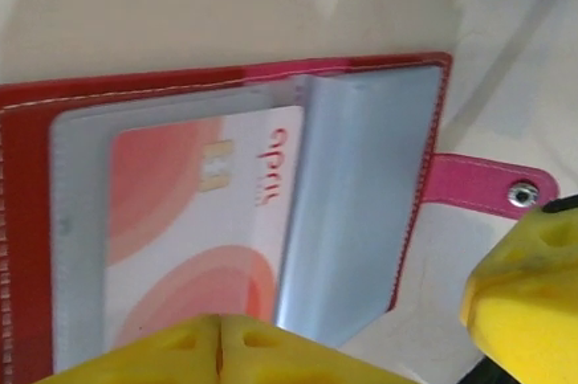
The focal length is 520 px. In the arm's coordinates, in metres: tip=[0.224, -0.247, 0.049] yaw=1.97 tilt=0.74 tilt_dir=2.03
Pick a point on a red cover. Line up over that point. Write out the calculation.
Red cover: at (12, 114)
Where the gripper would land: (142, 278)
Error right in the picture ≈ -0.020 m
Error up in the picture ≈ 0.041 m
Picture right, in the arm's axes = (cos(yaw), sin(yaw)) = (cos(1.97), sin(1.97)) = (-0.389, 0.921)
Picture up, in the arm's axes = (-sin(yaw), cos(yaw)) = (-0.921, -0.389)
Move = error right × picture right + error up × picture up = -0.020 × (-0.389, 0.921) + 0.041 × (-0.921, -0.389) = (-0.030, -0.034) m
Goal = tip + move = (0.224, -0.247) + (-0.030, -0.034) = (0.194, -0.281) m
Distance to move = √((-0.030)² + (-0.034)²) = 0.045 m
Lined up to begin with (within 0.02 m)? 0.045 ≥ 0.02, so no
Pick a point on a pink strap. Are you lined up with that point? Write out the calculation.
Pink strap: at (463, 180)
Where the gripper would land: (142, 278)
Error right in the picture ≈ 0.140 m
Error up in the picture ≈ -0.022 m (measured parallel to the ground, though from here the point appears above the landing spot)
Picture right, in the arm's axes = (cos(yaw), sin(yaw)) = (cos(1.97), sin(1.97)) = (-0.389, 0.921)
Picture up, in the arm's axes = (-sin(yaw), cos(yaw)) = (-0.921, -0.389)
Move = error right × picture right + error up × picture up = 0.140 × (-0.389, 0.921) + (-0.022) × (-0.921, -0.389) = (-0.034, 0.137) m
Goal = tip + move = (0.224, -0.247) + (-0.034, 0.137) = (0.190, -0.110) m
Distance to move = √((-0.034)² + 0.137²) = 0.141 m
Lined up (within 0.02 m)? 0.141 ≥ 0.02, so no
